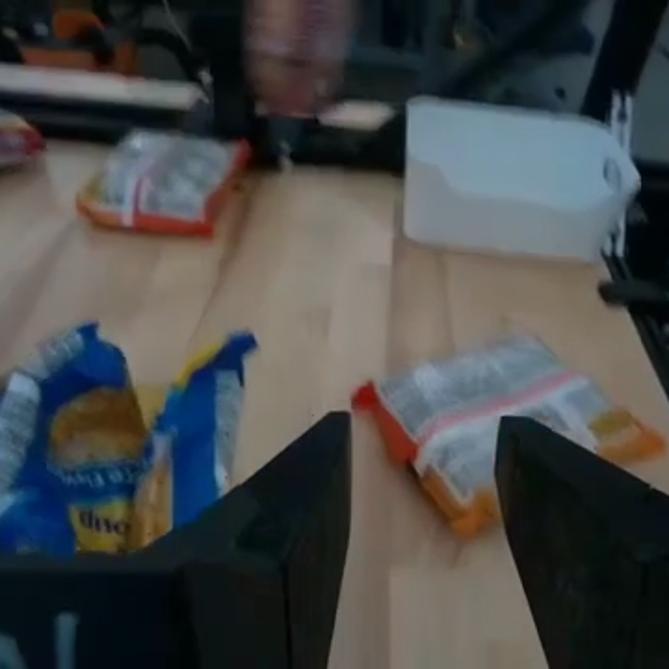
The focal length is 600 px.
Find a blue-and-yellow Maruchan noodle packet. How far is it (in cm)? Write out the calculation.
Location: (184, 484)
Edge pixels: (153, 432), (235, 450)
Size in pixels = sqrt((235 - 153)^2 + (450 - 432)^2) = 84 px
Physical size ≈ 3.1 cm
Distance from the camera = focal length * physical size / size in pixels = 600 * 3.1 / 84 = 22.1 cm
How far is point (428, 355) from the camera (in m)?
0.43
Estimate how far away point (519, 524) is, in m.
0.09
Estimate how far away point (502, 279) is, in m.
0.51
